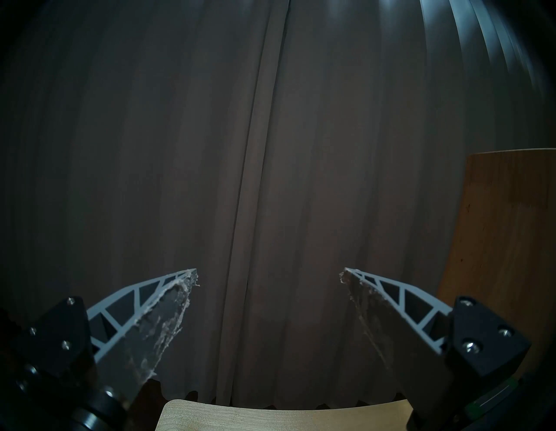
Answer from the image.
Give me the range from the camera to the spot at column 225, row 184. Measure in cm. 74.5 cm
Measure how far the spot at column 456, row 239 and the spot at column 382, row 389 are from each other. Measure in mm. 1047 mm
